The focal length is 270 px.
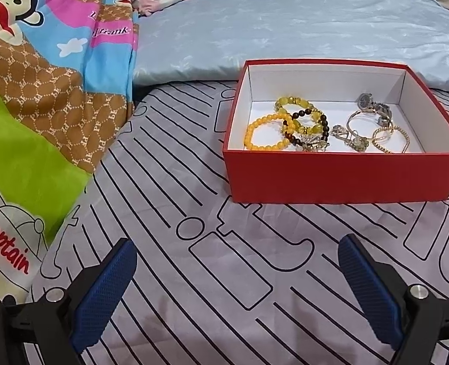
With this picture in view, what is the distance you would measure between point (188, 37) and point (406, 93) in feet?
1.40

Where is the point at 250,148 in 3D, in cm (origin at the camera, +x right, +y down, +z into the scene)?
(2.9, -3.7, 29.5)

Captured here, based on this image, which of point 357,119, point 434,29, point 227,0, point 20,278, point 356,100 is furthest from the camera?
point 227,0

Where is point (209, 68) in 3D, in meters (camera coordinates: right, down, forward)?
(-0.025, -0.178, 0.393)

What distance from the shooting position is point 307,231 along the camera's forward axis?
222mm

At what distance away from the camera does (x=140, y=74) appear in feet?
1.37

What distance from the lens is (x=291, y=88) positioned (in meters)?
0.34

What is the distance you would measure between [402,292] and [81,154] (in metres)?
0.44

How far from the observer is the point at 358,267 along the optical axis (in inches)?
3.61

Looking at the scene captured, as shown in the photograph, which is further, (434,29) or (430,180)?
(434,29)

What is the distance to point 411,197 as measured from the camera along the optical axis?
20.9cm

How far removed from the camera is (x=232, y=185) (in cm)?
23.4

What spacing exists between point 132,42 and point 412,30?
658 mm

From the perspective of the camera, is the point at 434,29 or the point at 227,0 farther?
the point at 227,0

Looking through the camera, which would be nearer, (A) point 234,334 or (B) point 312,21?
(A) point 234,334

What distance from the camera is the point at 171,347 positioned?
0.566ft

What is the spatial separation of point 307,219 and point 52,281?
0.839 feet

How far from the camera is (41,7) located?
0.35 meters

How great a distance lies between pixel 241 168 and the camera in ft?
0.71

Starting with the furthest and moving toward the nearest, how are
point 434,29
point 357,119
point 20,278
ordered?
1. point 434,29
2. point 357,119
3. point 20,278

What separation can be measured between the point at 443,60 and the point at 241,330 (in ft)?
1.83

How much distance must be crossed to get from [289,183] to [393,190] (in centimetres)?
9.8

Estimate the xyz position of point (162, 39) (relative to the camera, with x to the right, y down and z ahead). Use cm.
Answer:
(-13.9, -31.3, 51.6)
